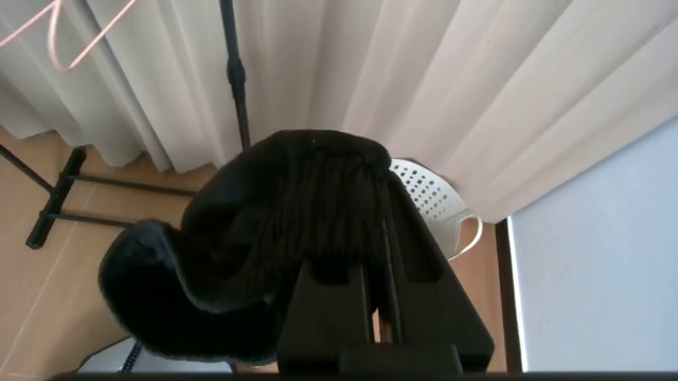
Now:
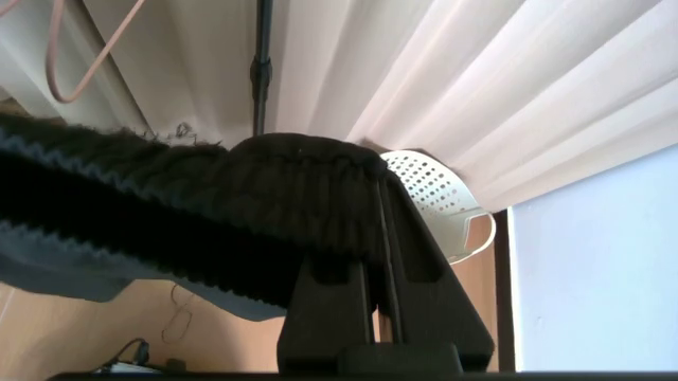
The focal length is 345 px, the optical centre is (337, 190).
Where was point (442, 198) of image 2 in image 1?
[435, 205]
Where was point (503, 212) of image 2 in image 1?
[503, 221]
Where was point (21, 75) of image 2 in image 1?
[59, 104]
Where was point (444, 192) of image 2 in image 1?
[436, 198]
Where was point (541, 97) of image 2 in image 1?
[505, 93]
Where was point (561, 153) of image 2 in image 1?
[542, 151]
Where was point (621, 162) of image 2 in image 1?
[602, 156]
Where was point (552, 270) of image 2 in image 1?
[551, 272]
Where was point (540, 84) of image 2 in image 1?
[499, 79]
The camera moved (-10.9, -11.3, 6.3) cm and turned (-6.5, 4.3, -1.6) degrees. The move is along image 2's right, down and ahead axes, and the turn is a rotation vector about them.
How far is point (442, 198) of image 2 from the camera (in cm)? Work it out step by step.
Same point in image 1: (435, 205)
Lens distortion: small
Without the rotation = (435, 205) rotated by (6.5, -4.3, 1.6) degrees = (408, 168)
Disparity in x = 408 - 442 = -34 px
Pixels from centre = 408 - 337 = 71 px
Depth = (focal length * move right - pixels from centre * move ahead) / disparity = (345 * (-10.9) - 71 * 6.3) / (-34) = (-3760.5 - 447.3) / (-34) = -4207.8 / (-34) = 123.8 cm
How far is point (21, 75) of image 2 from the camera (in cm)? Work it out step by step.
Same point in image 1: (59, 104)
Lens distortion: small
Without the rotation = (59, 104) rotated by (6.5, -4.3, 1.6) degrees = (5, 44)
Disparity in y = 44 - 75 = -31 px
Pixels from centre = 44 - 190 = -146 px
Depth = (focal length * move down - pixels from centre * move ahead) / disparity = (345 * (-11.3) - (-146) * 6.3) / (-31) = (-3898.5 - (-919.8)) / (-31) = -2978.7 / (-31) = 96.1 cm
